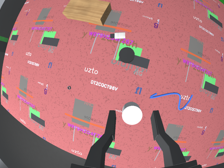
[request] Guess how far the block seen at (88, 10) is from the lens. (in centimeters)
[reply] 24.2 centimeters
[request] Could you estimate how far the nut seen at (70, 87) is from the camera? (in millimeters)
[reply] 293 millimeters
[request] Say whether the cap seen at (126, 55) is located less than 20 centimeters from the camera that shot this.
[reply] no
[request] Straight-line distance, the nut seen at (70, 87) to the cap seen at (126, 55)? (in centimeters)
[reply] 18.2 centimeters
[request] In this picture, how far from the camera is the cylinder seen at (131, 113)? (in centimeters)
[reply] 23.8 centimeters
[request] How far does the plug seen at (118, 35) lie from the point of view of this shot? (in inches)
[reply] 10.4 inches
